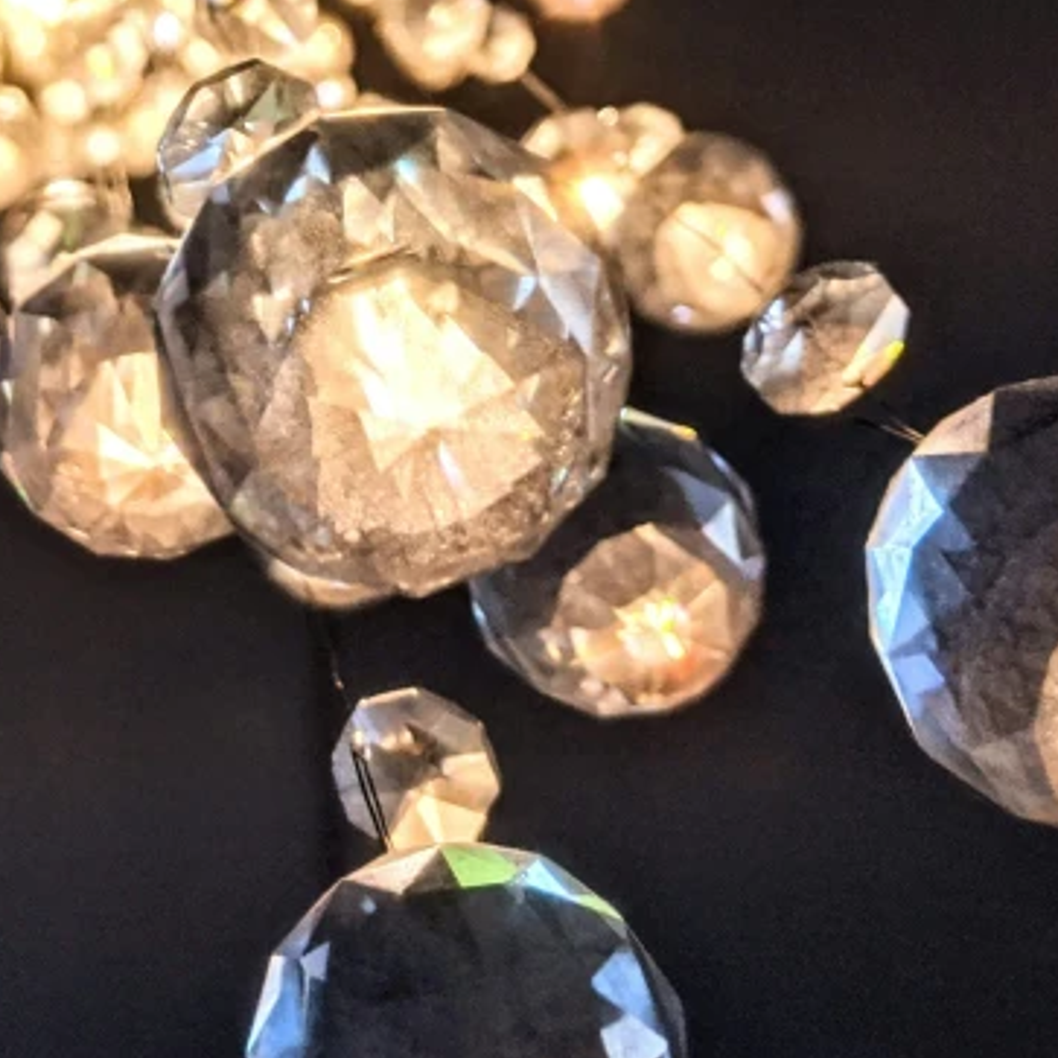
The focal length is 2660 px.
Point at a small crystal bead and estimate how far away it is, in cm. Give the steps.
Position in the image: (100, 409)
Endpoints: (71, 257), (126, 555)
Size in pixels = √((126 − 71)² + (555 − 257)²) = 303 px
Physical size ≈ 2.8 cm
Depth = focal length × physical size / size in pixels = 2660 × 2.8 / 303 = 24.6 cm
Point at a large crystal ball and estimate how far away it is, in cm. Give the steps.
Position in the image: (394, 351)
Endpoints: (307, 129), (482, 566)
Size in pixels = √((482 − 307)² + (566 − 129)²) = 471 px
Physical size ≈ 3.8 cm
Depth = focal length × physical size / size in pixels = 2660 × 3.8 / 471 = 21.5 cm
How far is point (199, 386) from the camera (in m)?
0.215
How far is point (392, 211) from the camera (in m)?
0.214
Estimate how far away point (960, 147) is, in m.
0.361
